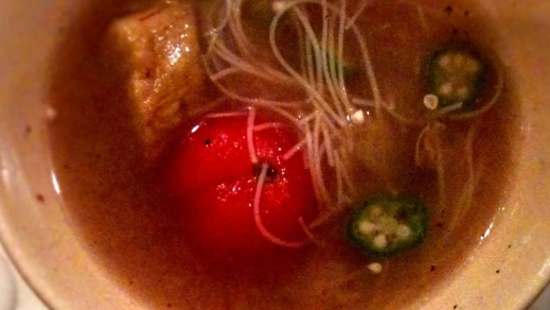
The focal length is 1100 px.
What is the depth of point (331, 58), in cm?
21.7
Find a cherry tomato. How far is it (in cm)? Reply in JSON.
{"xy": [234, 185], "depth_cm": 20.7}
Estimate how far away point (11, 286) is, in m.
0.211
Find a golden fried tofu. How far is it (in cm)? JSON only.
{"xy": [160, 69], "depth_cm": 21.5}
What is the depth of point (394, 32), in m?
0.220
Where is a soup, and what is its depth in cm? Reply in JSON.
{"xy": [282, 122], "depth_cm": 21.3}
